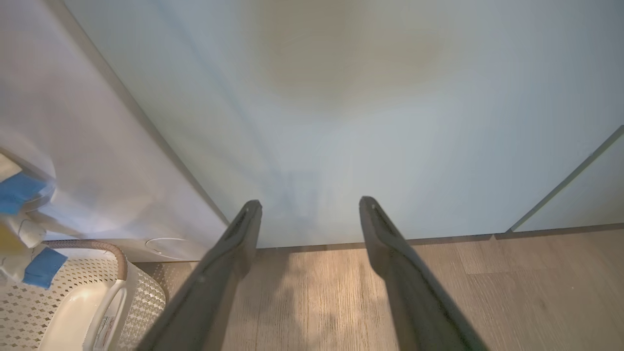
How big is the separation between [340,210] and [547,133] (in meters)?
0.220

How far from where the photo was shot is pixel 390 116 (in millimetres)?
187

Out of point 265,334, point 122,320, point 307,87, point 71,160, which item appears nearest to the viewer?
point 307,87

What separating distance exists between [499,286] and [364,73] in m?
0.460

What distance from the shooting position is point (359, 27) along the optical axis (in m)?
0.135

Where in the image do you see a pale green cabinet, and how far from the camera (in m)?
(341, 121), 0.190 m

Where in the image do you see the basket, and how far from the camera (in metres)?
(142, 292), 0.358 metres

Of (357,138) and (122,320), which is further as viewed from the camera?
(122,320)

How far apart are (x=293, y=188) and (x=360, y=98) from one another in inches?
5.04

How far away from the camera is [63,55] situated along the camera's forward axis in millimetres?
139

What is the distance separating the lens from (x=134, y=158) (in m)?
0.217

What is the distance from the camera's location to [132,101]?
0.170 m

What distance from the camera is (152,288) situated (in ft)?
1.294

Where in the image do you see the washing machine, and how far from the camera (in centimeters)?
[73,146], 20.1 centimeters

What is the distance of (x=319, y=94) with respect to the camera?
0.170m

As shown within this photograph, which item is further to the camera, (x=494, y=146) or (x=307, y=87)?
(x=494, y=146)

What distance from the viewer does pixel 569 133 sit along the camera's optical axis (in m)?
0.208

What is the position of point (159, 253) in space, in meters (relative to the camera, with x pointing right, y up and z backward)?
(-0.271, -0.136, -0.410)

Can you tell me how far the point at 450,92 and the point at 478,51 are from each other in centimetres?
3.0

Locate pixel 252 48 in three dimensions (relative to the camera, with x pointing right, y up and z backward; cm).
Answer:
(-3.7, 7.9, -14.3)
